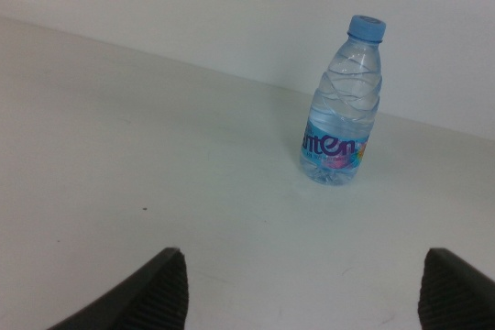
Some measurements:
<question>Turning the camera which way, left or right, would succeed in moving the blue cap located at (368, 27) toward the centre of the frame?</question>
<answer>Right</answer>
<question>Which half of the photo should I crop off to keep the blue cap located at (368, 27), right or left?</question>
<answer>Left</answer>
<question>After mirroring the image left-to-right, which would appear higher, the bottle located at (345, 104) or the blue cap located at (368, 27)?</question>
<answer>The blue cap</answer>
